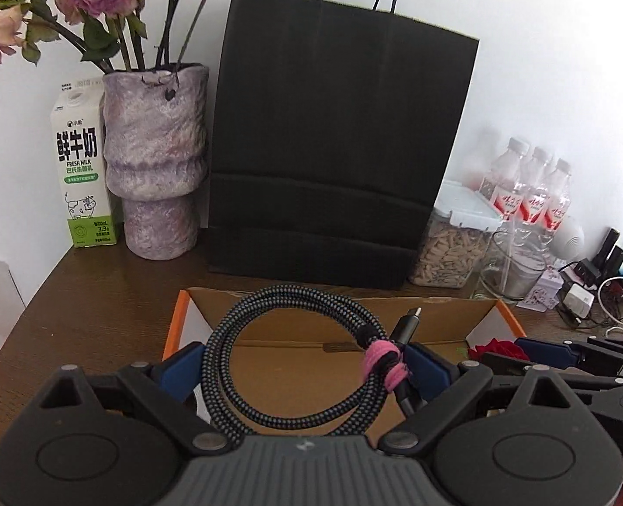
Input: Which has the larger depth value, the point at (x=474, y=292) or the point at (x=349, y=90)?
Output: the point at (x=474, y=292)
Input: What's the depth of the point at (x=219, y=213) in this frame in centimetres?
Output: roughly 36.2 cm
Input: Who's farther from the camera here, the point at (x=37, y=217) or the point at (x=90, y=142)?
Output: the point at (x=37, y=217)
Input: Give me the range from the camera to the point at (x=191, y=165). (Unit: centimetres)
Output: roughly 34.8 cm
Input: How far does the point at (x=348, y=120) lie from the point of view of this shot in centimetres?
Output: roughly 31.2 cm
Input: Any idea how far the point at (x=37, y=217) is from the point at (x=90, y=142) in centimetres?
Output: roughly 29.6 cm
